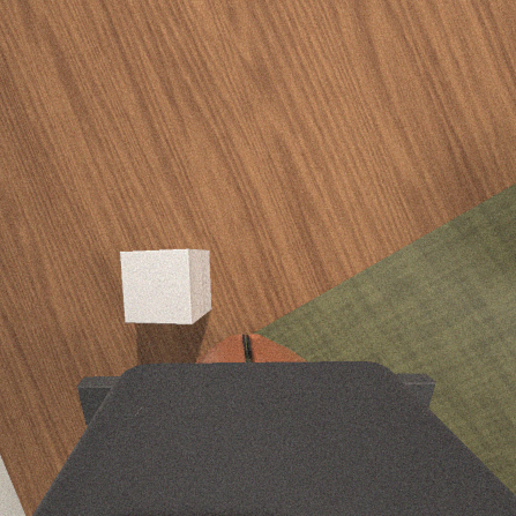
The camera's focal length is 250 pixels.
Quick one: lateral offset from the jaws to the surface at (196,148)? Left: 1.1 in.
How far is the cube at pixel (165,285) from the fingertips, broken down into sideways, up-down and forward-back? Left: 1.6 in; up: 1.3 in; back: 0.4 in.
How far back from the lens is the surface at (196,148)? 5.7 in.
